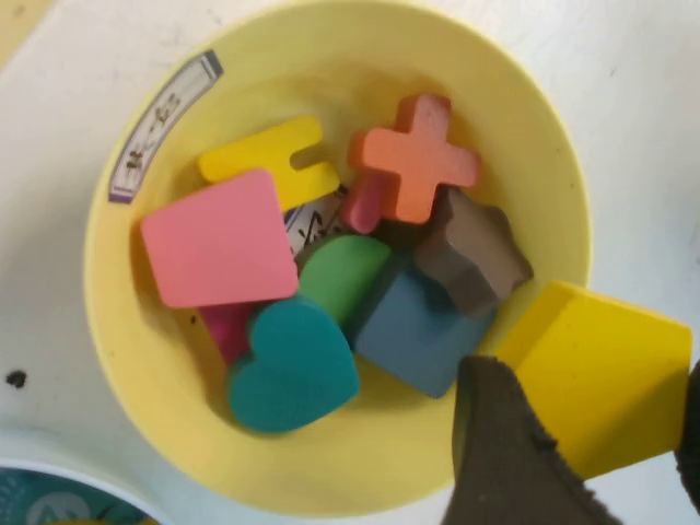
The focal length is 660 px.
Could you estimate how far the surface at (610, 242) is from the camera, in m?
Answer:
0.227 m
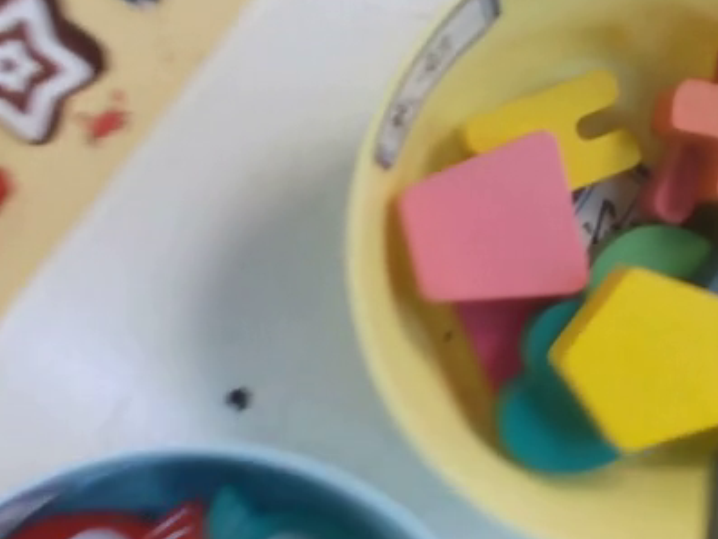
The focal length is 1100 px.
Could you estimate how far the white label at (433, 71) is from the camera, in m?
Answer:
0.202 m
